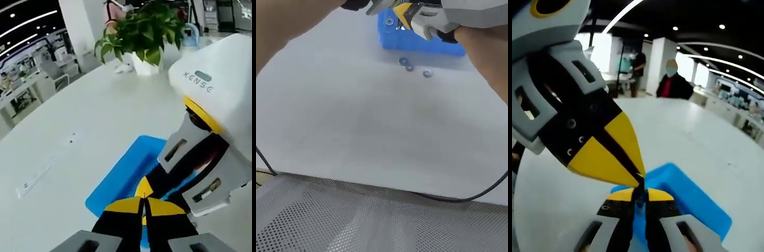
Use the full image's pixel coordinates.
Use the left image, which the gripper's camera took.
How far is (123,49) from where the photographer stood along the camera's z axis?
0.559 meters

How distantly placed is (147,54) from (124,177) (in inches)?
18.85

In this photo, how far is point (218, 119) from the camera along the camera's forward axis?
5.6 centimetres

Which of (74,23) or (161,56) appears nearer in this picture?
(161,56)

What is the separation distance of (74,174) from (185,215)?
323mm

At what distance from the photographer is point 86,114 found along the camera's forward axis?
0.556m

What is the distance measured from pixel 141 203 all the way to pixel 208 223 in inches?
6.73

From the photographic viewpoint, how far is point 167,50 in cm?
96.3

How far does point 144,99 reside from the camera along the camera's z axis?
51.6 cm

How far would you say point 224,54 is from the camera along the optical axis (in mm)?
55

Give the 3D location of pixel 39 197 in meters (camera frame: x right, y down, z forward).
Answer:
(-0.230, 0.184, 0.314)

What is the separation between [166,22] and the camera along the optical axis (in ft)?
1.572

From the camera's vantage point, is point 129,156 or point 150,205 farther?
point 129,156

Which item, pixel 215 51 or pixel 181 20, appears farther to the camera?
pixel 181 20

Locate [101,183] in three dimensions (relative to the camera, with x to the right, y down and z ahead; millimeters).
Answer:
(-41, 95, 236)

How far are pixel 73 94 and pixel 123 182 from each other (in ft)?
2.116

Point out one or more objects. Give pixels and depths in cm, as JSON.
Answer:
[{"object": "container", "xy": [123, 180], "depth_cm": 27.2}]

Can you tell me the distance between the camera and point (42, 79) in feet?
7.120
